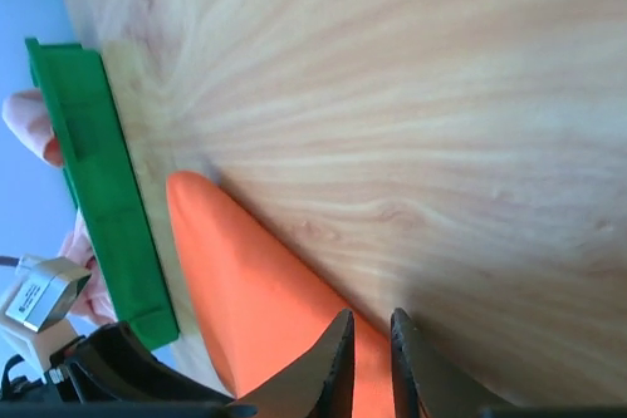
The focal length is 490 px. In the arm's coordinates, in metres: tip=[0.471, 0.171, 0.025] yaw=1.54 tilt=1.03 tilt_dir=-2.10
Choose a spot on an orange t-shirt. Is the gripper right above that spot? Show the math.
Orange t-shirt: at (250, 286)
Where the gripper would land: (399, 315)
Offset right in the image ≈ -0.086 m
Offset up in the image ≈ -0.022 m (measured in the arm's xy plane; from this camera angle, the point appears above the landing spot)
Image right, in the arm's axes = (cos(yaw), sin(yaw)) = (cos(1.54), sin(1.54)) = (0.031, 1.000)
Image up, in the arm's axes = (-sin(yaw), cos(yaw)) = (-1.000, 0.031)
Move = offset right · image right + offset up · image up = -0.086 · (0.031, 1.000) + (-0.022) · (-1.000, 0.031) = (0.019, -0.087) m
Goal = tip + move = (0.471, 0.171) + (0.019, -0.087) = (0.490, 0.084) m
Length of the move = √(0.019² + (-0.087)²) = 0.089 m
Lined up (within 0.02 m)? 0.089 ≥ 0.02, so no
